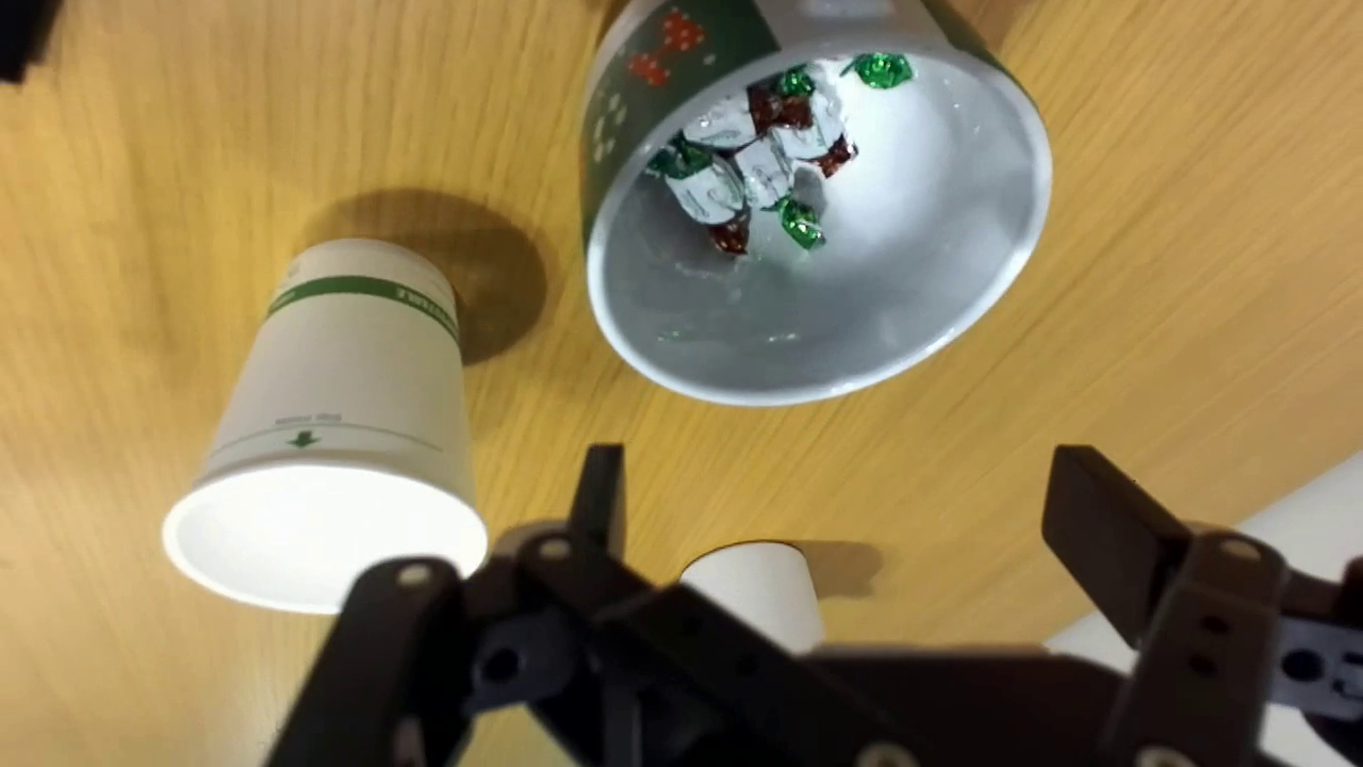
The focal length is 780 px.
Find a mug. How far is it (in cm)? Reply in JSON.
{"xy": [851, 276], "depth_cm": 26.4}
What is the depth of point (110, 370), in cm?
30.9
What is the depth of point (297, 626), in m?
0.515
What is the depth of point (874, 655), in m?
0.096
